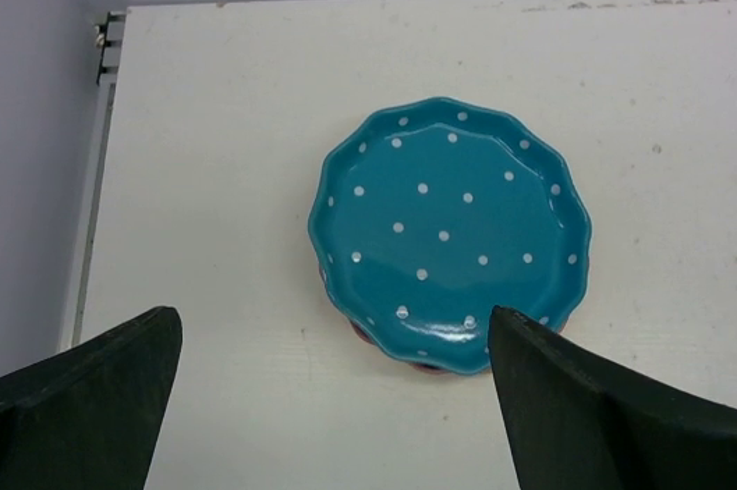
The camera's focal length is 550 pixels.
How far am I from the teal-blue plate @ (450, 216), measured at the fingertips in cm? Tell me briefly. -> 24.9 cm, roughly.
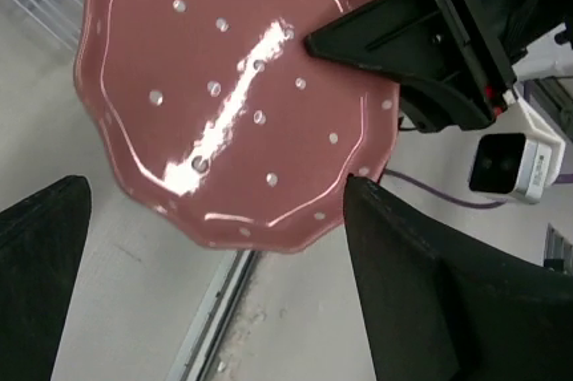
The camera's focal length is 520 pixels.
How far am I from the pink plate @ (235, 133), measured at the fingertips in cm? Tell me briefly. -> 12.4 cm, roughly.
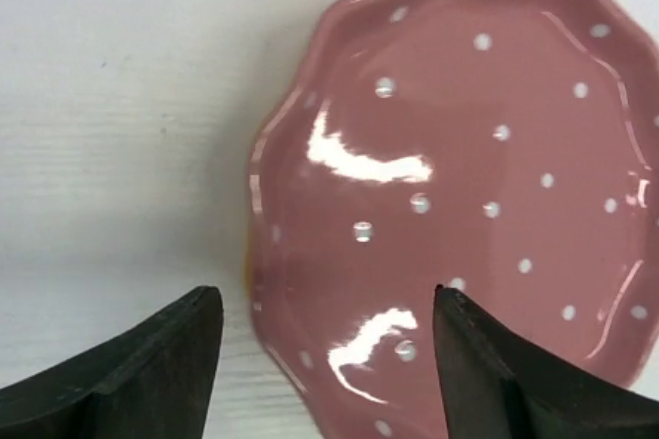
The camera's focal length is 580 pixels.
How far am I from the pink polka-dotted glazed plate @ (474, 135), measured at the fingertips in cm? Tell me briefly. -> 9.8 cm, roughly.
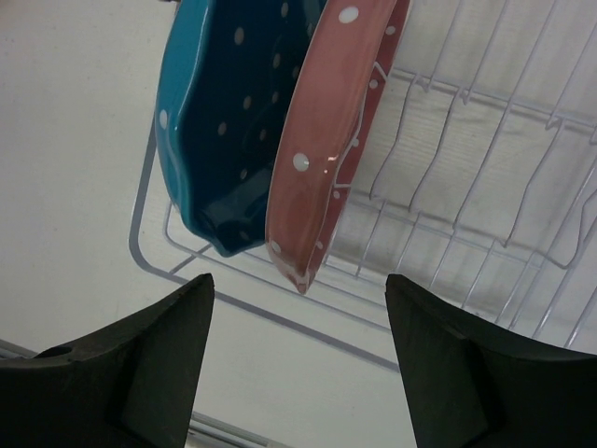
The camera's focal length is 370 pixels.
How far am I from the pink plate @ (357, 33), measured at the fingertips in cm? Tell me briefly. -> 9.4 cm, roughly.
